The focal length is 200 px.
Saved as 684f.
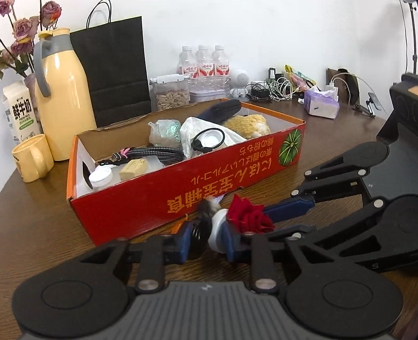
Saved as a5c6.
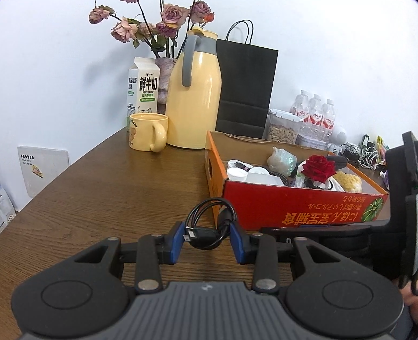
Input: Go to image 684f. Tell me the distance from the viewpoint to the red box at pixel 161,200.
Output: 19.0 centimetres.
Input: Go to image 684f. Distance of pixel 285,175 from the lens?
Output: 28.5 centimetres.
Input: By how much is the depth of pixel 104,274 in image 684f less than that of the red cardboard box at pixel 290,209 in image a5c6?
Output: 16.9 centimetres.
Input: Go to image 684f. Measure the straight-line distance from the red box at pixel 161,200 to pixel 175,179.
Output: 2.6 centimetres.
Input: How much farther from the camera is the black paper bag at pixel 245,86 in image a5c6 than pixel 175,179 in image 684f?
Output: 39.3 centimetres.
